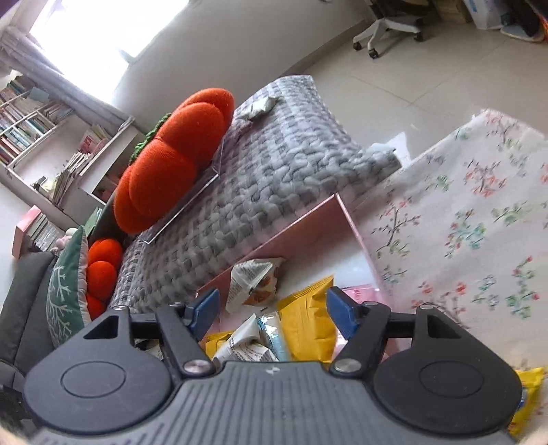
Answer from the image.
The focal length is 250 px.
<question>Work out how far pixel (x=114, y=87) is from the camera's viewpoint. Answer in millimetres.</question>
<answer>about 1542 mm</answer>
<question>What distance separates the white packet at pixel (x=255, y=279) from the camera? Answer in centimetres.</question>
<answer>about 28.0 cm</answer>
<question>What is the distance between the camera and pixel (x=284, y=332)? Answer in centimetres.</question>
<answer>about 22.8 cm</answer>
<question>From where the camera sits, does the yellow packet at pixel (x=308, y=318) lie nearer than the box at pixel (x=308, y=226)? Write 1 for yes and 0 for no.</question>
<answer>1</answer>
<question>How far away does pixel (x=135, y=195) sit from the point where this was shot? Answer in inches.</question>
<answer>about 16.0 in</answer>
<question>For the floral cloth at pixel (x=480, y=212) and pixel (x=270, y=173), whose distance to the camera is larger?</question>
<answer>pixel (x=270, y=173)</answer>
